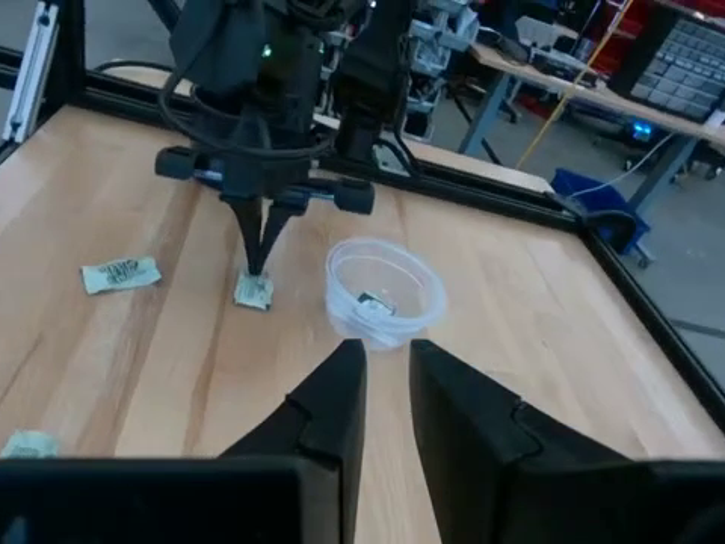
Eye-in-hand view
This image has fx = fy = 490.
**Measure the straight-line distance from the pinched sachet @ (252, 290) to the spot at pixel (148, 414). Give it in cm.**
14.5cm.

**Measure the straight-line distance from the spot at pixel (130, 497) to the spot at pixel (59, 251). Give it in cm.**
41.7cm.

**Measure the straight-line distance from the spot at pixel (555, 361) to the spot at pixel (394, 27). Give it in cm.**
39.3cm.

